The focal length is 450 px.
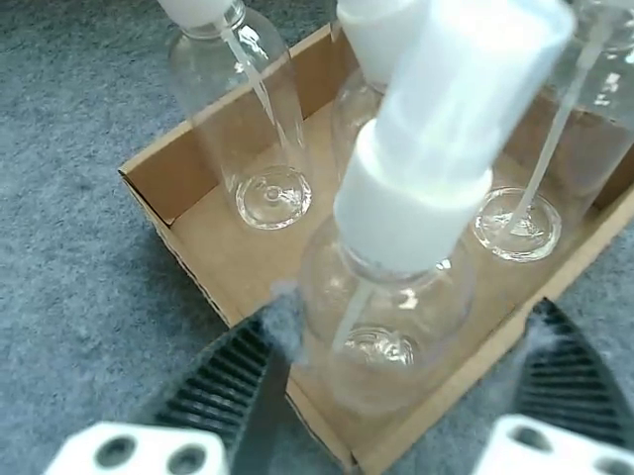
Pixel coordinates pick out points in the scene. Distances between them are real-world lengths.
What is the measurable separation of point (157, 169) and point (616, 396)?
0.600ft

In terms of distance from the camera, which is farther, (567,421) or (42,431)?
(42,431)

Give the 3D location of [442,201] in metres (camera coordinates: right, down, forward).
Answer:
(0.020, -0.005, 0.070)

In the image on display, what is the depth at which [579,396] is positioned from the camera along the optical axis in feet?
0.248

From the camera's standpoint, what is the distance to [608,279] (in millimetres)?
185

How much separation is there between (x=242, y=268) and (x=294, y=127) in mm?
68

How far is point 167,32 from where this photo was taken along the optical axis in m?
0.296

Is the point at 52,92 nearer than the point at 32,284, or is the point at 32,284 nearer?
the point at 32,284

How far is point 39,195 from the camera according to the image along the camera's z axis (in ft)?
0.792

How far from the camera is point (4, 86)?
288 millimetres

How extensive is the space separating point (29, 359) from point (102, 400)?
42 millimetres

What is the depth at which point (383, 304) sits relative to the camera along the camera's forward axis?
9.3 centimetres

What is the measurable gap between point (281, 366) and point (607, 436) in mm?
69

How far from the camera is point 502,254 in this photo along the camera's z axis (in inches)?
7.58

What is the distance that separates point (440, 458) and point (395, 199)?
0.128m

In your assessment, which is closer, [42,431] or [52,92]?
[42,431]

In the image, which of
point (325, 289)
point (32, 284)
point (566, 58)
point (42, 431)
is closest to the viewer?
point (325, 289)

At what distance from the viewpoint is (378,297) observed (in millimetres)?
91

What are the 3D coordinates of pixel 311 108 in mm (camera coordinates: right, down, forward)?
(-3, -68, 240)

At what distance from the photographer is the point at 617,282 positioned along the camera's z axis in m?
0.184

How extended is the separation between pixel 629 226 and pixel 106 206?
0.814 feet

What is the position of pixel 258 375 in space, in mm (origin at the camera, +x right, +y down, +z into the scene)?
(-13, 31, 100)

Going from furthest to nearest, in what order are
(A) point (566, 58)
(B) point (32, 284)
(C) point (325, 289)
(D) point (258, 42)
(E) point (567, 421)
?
(B) point (32, 284) → (D) point (258, 42) → (A) point (566, 58) → (C) point (325, 289) → (E) point (567, 421)
